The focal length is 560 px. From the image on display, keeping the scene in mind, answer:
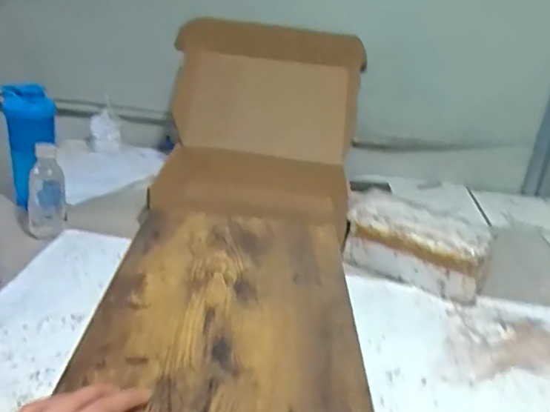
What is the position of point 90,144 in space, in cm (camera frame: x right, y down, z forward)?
(-45.5, -15.1, 138.8)

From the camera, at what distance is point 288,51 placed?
4.300 feet

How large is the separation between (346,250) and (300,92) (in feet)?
1.71

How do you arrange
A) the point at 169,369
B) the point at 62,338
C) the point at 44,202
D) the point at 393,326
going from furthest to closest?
the point at 44,202 → the point at 393,326 → the point at 62,338 → the point at 169,369

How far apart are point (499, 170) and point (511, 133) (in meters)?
0.10

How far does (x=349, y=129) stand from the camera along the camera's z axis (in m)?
1.28

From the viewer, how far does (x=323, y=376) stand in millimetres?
516

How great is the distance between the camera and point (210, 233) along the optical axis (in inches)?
30.89

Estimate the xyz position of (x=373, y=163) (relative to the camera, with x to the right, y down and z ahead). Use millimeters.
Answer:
(243, -105, 1387)

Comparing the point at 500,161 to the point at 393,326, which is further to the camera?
the point at 500,161

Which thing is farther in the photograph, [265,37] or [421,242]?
[265,37]

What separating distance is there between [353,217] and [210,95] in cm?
55.5

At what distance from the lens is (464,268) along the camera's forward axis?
2.898 ft

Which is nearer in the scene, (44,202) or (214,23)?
(44,202)

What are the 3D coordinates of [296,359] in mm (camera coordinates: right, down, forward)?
(21, 148, 540)

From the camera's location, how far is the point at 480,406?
695 mm

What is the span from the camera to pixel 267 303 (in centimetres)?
63.4

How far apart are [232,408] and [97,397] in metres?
0.11

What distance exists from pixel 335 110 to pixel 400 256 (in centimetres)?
55.8

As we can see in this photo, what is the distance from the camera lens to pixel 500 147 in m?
1.39

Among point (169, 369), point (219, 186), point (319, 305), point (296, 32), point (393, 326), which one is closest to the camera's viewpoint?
point (169, 369)

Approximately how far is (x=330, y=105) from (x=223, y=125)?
0.27 meters

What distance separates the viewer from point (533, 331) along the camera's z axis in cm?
86.1
